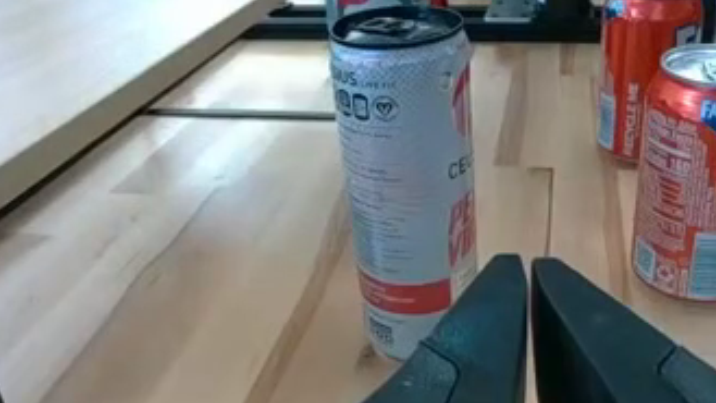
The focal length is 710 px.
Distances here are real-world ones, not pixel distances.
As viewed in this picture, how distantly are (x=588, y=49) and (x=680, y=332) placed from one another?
1.399 ft

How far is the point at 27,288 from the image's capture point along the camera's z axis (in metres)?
0.434

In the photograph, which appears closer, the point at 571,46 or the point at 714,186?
the point at 714,186

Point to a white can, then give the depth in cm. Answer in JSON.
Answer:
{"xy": [399, 179], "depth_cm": 28.5}

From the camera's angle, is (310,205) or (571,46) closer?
(310,205)

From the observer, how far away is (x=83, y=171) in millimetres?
558

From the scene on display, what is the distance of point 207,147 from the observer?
573 mm

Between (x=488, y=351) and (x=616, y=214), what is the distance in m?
0.379

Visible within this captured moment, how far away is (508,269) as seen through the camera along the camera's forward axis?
3.90 inches

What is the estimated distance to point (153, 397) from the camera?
0.342 m

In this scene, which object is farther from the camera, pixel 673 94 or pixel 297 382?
pixel 297 382

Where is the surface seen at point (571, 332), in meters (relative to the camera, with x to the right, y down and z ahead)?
(0.024, 0.015, 0.077)

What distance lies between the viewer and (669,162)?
0.310 meters

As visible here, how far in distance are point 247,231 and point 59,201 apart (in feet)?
0.496

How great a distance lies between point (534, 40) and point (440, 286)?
0.481 m

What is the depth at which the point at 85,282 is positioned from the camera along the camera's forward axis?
0.431 meters

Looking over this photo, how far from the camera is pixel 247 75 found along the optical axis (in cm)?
70.3

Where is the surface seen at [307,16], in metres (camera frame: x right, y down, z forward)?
(-0.057, -0.218, 0.836)
